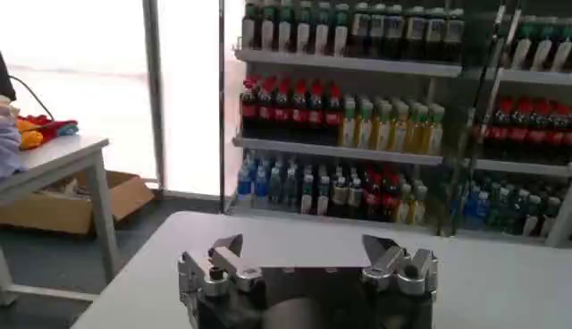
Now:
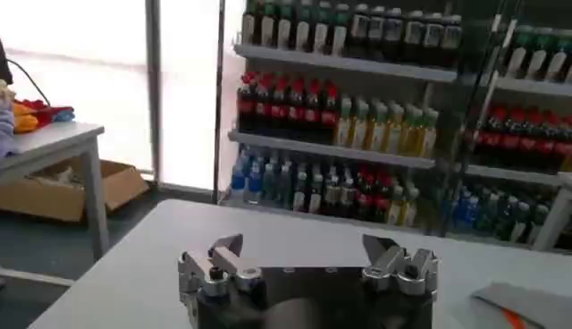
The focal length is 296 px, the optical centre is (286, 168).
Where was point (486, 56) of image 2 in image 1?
[491, 49]
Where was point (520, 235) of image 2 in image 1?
[533, 229]
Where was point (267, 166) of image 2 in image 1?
[273, 170]
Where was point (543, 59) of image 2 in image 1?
[549, 49]
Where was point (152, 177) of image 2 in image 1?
[157, 185]
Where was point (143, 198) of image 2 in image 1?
[149, 206]
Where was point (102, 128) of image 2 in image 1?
[106, 140]
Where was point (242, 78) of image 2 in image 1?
[244, 83]
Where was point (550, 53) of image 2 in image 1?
[555, 42]
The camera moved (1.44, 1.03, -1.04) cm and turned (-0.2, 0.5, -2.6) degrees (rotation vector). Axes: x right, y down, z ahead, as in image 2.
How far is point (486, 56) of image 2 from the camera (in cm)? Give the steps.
In image 1: (491, 49)
Lens distortion: small
Corrected for the turn = (491, 49) rotated by (0.2, -0.5, 2.6) degrees = (493, 58)
Parallax in x = 493 - 486 = 7 px, too small to triangulate
Estimated depth ~ 100.5 cm
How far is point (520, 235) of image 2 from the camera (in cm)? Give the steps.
In image 1: (533, 229)
Lens distortion: small
Corrected for the turn = (533, 229) rotated by (0.2, -0.5, 2.6) degrees = (525, 238)
Parallax in x = 525 - 520 = 5 px, too small to triangulate
Estimated depth ~ 131.4 cm
